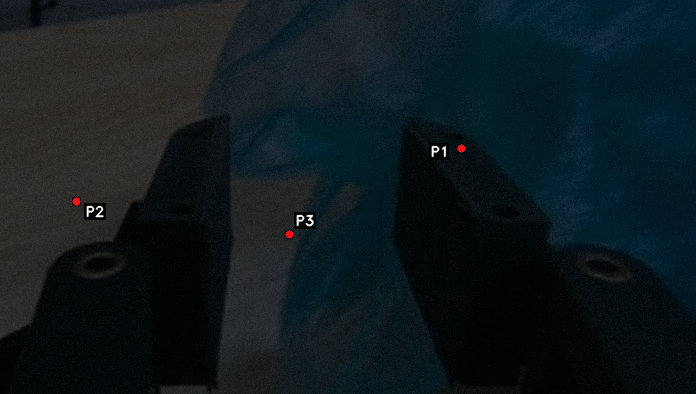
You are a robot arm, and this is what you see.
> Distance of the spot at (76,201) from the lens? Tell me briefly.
33.3 centimeters from the camera.
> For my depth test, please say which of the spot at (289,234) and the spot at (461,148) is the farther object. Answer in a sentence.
The spot at (289,234), it's more distant.
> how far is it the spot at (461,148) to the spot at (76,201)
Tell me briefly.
About 29.5 centimeters apart.
